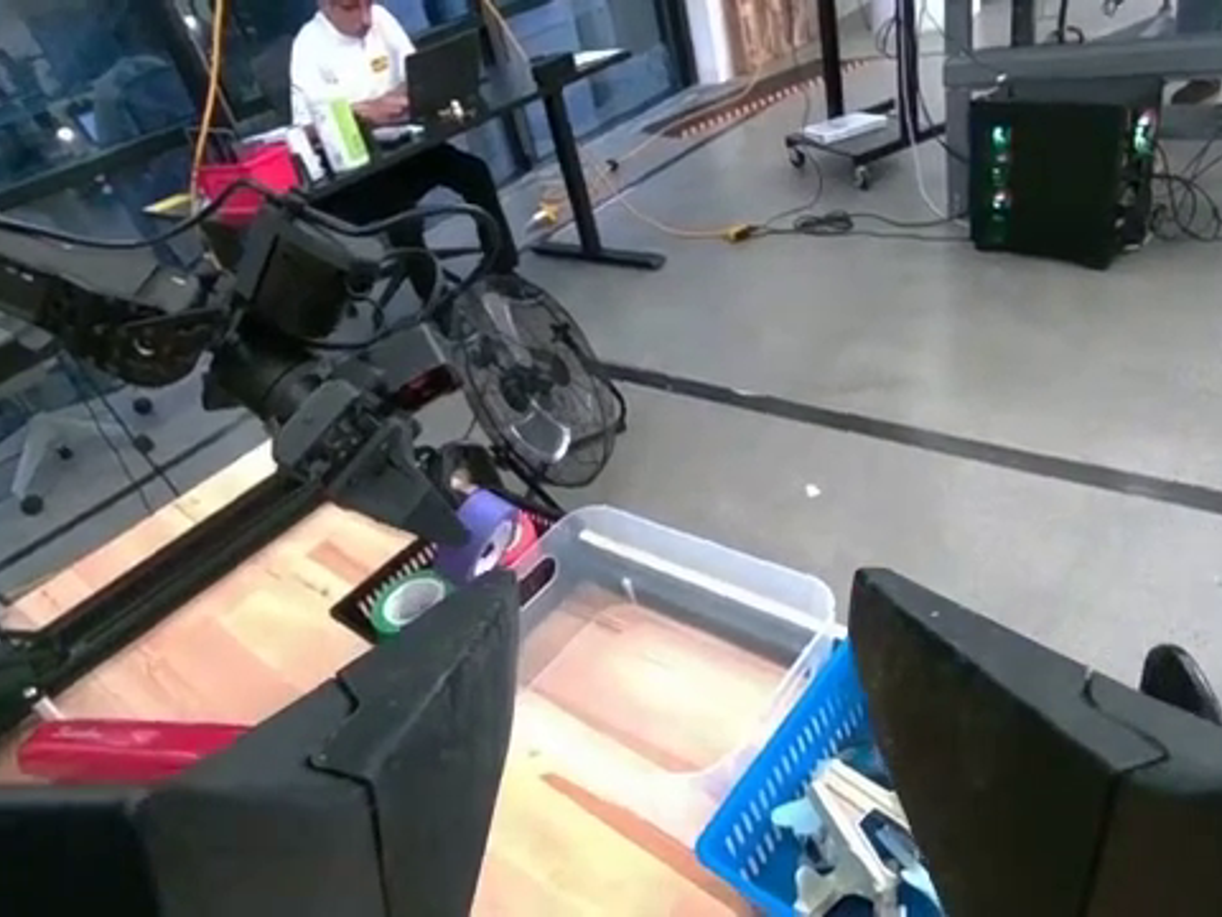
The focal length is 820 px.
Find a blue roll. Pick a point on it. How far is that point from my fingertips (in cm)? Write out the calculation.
Where the fingertips would meet: pixel (699, 598), depth ≈ 10.9 cm
Blue roll: pixel (487, 513), depth ≈ 57.4 cm
Ahead = object depth - fingertip depth = 57.4 - 10.9 = 46.5 cm
Right of the fingertips ≈ -10.3 cm
Down from the fingertips ≈ 1.9 cm
Total distance = √(ahead² + right² + down²) = √(46.5² + (-10.3)² + 1.9²) = 47.7 cm
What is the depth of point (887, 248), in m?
3.085
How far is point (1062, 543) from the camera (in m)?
1.671
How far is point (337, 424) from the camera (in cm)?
44.4
